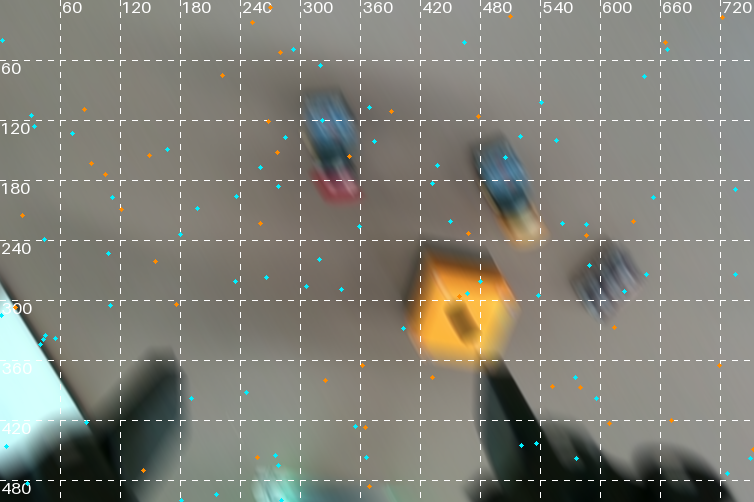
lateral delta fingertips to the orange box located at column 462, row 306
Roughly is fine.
Around 97 millimetres right.
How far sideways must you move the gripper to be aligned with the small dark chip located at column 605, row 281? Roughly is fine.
Just about 245 millimetres right.
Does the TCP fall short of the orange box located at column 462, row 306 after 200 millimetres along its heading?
Yes.
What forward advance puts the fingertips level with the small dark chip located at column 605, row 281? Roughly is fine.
325 millimetres ahead.
